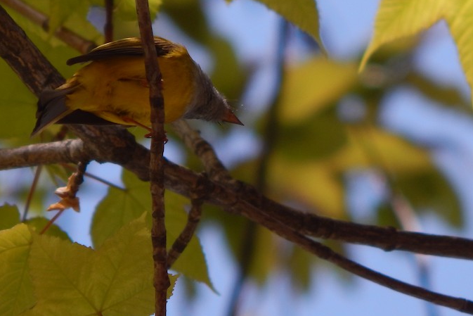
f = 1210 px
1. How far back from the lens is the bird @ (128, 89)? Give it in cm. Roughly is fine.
49 cm.
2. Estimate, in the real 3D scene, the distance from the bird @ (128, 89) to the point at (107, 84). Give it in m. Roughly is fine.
0.01 m.
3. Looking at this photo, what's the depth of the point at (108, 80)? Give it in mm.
486 mm.
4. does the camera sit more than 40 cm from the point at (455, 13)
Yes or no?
Yes.
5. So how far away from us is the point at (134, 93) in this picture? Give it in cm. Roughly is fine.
49 cm.
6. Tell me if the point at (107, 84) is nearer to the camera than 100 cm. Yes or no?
Yes.
